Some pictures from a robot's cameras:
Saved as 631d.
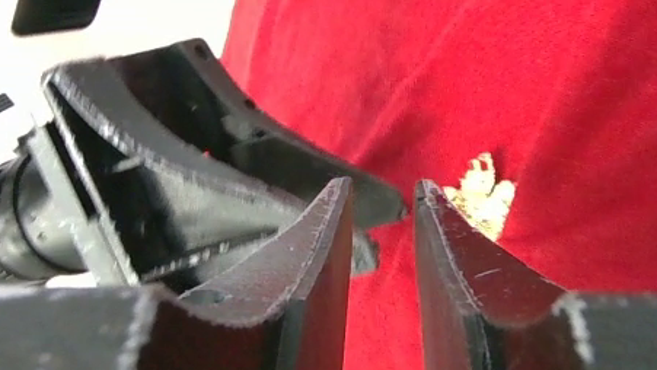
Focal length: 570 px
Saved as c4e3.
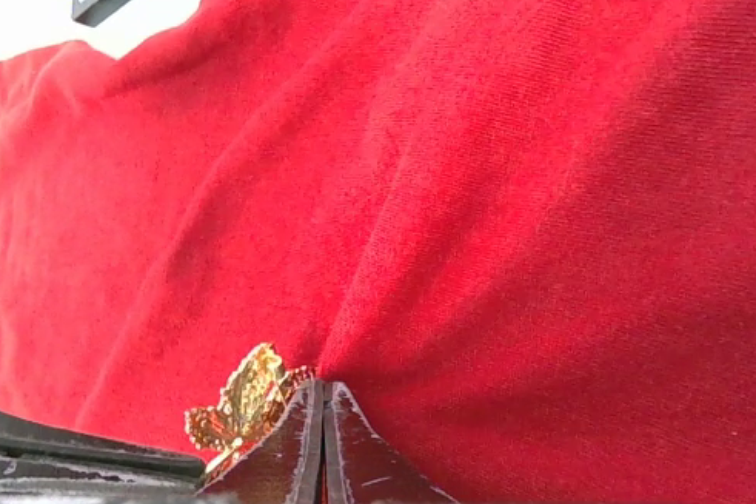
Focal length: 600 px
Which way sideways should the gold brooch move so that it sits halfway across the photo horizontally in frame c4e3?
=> right
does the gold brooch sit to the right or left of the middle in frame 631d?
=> right
